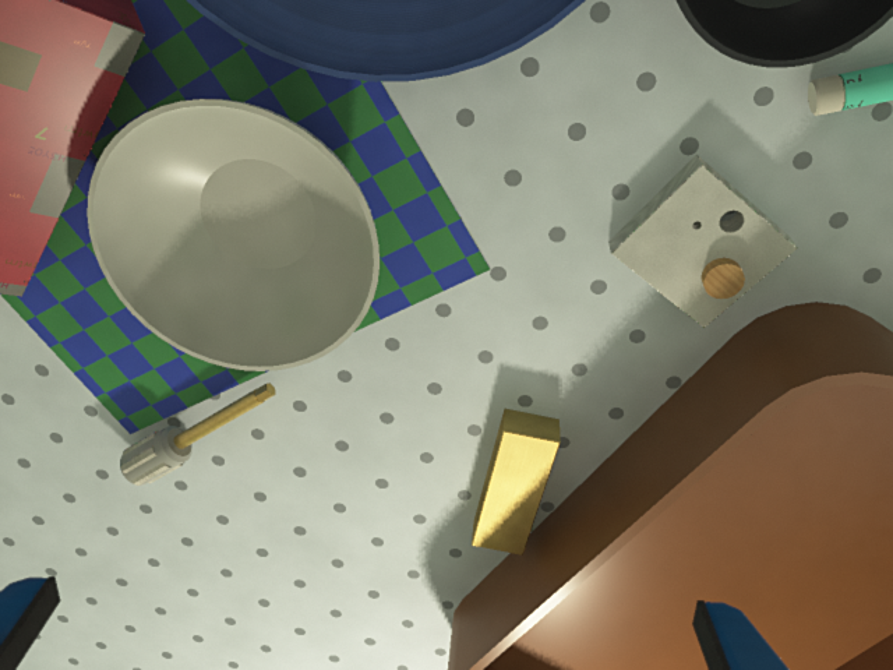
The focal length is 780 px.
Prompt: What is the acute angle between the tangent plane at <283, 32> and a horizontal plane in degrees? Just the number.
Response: 40

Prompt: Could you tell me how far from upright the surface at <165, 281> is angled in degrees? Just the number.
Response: 44

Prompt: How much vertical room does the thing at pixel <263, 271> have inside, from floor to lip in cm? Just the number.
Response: 4

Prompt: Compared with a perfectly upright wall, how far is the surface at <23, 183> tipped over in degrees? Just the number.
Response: 52

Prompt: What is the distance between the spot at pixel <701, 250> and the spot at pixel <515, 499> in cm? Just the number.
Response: 20

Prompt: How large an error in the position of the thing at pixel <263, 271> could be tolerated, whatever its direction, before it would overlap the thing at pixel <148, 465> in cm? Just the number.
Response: 4

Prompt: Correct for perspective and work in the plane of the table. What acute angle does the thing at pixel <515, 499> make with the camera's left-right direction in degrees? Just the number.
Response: 80

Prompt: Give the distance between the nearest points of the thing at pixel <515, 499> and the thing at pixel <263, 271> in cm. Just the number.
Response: 12

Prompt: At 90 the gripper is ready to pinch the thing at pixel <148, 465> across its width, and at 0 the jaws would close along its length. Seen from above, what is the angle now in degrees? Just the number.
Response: 37

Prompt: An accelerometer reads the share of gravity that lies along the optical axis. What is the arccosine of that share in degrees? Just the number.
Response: 32

